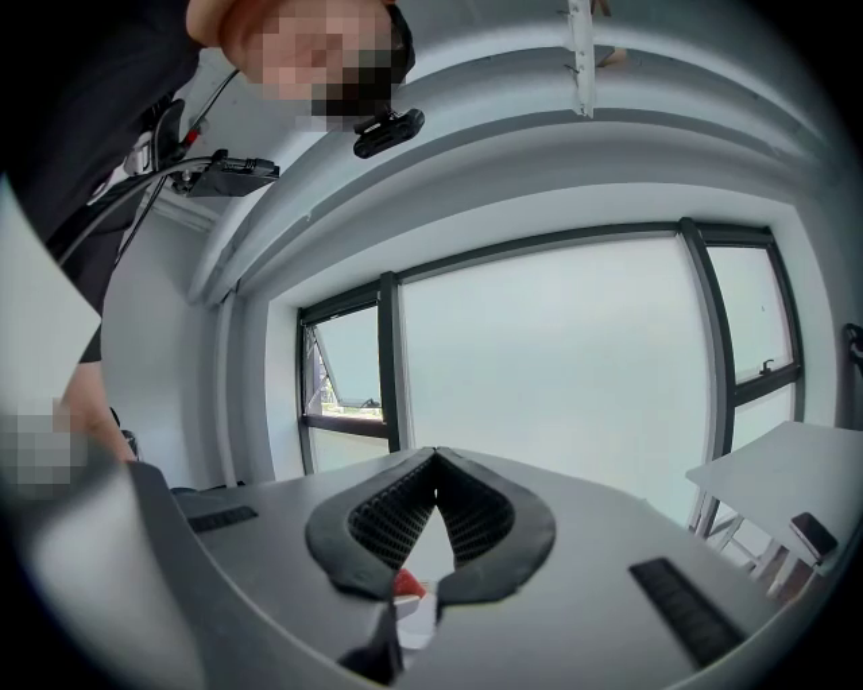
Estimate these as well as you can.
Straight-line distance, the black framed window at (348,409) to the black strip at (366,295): 91 centimetres.
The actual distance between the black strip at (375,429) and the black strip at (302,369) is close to 80 centimetres.
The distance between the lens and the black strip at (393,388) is 102 centimetres.
